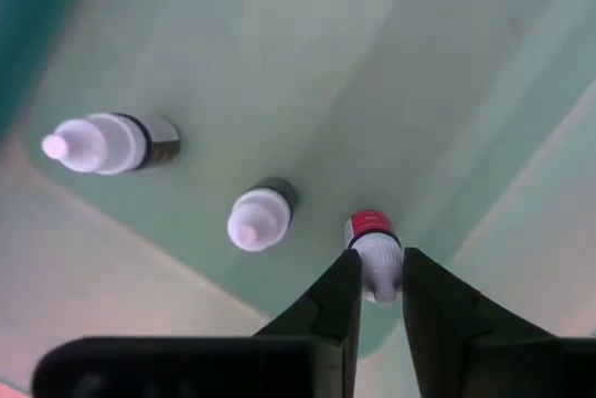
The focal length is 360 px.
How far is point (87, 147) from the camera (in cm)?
10.2
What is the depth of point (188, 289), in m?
0.152
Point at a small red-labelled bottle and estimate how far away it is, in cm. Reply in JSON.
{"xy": [370, 234], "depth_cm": 11.4}
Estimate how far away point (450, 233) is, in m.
0.152
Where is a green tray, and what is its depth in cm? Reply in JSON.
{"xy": [458, 100], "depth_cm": 14.1}
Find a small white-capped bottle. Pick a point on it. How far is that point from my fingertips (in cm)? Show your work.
Where the fingertips would meet: pixel (383, 265), depth ≈ 11.0 cm
Small white-capped bottle: pixel (259, 218), depth ≈ 10.8 cm
Forward = object depth - fingertip depth = 10.8 - 11.0 = -0.2 cm
Right of the fingertips ≈ -3.7 cm
Down from the fingertips ≈ -1.4 cm
Distance = √(forward² + right² + down²) = √((-0.2)² + (-3.7)² + (-1.4)²) = 4.0 cm
